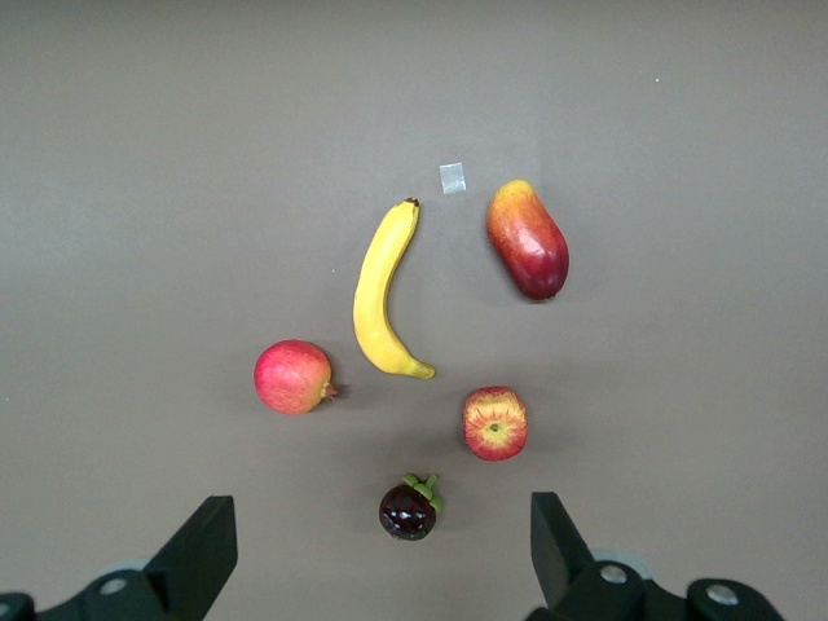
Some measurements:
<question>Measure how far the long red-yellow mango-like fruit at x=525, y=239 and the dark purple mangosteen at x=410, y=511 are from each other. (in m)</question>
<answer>0.297 metres</answer>
